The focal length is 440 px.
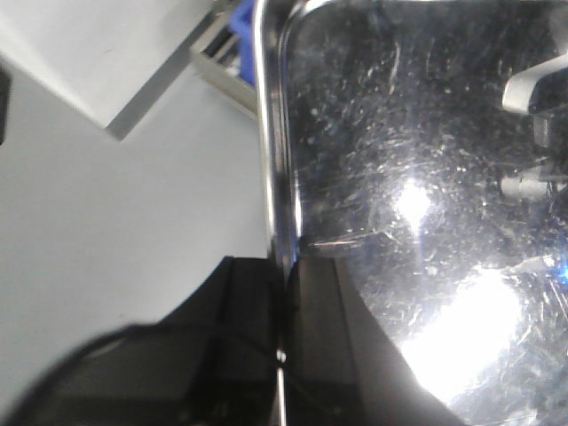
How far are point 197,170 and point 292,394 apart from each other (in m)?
1.043

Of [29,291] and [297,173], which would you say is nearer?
[297,173]

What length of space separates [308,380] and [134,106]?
1.304 m

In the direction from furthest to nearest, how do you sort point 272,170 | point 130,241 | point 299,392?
point 130,241 → point 272,170 → point 299,392

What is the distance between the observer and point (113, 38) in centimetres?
104.4

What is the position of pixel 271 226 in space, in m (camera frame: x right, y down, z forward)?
(-0.001, 0.009, 0.121)

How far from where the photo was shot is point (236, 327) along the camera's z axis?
8.4 cm

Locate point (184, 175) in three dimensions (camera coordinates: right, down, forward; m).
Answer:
(-0.216, -0.046, 1.064)

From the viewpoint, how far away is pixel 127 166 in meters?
1.228

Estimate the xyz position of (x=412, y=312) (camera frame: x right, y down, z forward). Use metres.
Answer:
(0.047, 0.040, 0.149)

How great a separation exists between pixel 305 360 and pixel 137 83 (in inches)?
50.13

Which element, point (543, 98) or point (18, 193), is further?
point (18, 193)

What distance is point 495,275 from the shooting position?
0.151 metres

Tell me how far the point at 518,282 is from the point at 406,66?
8.3cm

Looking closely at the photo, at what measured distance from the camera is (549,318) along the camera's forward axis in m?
0.153

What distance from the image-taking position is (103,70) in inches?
43.48

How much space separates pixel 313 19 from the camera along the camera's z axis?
144 millimetres

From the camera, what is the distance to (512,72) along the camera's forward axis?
0.151 meters

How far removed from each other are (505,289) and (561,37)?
88 mm

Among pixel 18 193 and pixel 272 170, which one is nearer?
pixel 272 170

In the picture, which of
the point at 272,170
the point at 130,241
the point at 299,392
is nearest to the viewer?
the point at 299,392

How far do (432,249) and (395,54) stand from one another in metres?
0.067

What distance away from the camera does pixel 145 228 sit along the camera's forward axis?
3.257ft
